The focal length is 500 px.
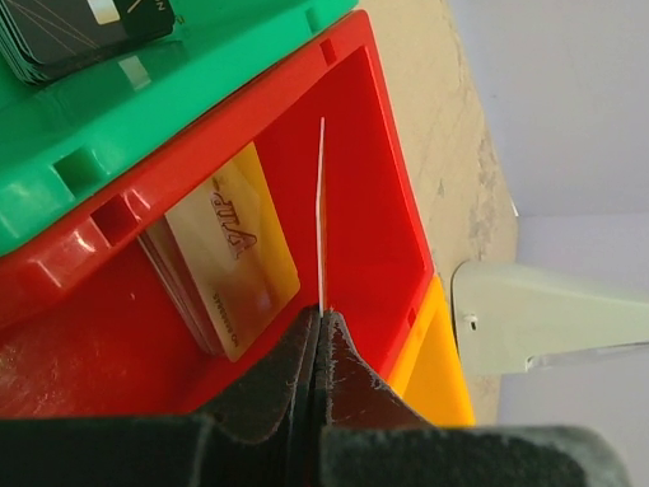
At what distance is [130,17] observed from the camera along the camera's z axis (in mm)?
154

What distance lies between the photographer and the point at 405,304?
0.206 meters

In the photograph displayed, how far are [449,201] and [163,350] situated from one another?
0.365 m

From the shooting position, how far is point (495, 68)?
1.894 ft

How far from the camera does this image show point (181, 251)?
17.0 centimetres

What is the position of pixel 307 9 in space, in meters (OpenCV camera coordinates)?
(-0.005, -0.067, 0.141)

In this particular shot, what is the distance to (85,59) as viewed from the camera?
143 millimetres

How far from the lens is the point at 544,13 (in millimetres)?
503

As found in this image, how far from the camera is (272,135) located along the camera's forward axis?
0.658 feet

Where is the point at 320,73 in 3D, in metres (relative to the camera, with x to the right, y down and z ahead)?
(-0.001, -0.049, 0.143)

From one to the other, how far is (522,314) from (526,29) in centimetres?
30.8

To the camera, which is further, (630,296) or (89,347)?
(630,296)

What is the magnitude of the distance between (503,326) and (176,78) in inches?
17.36

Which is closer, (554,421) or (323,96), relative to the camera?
(323,96)

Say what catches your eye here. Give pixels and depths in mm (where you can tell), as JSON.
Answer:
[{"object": "thin card", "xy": [322, 212]}, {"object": "red bin", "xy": [377, 186], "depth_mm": 200}, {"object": "green bin", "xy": [187, 73], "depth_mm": 103}]

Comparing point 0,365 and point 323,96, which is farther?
point 323,96

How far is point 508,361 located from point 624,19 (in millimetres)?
365

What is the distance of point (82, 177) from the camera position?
0.278 feet
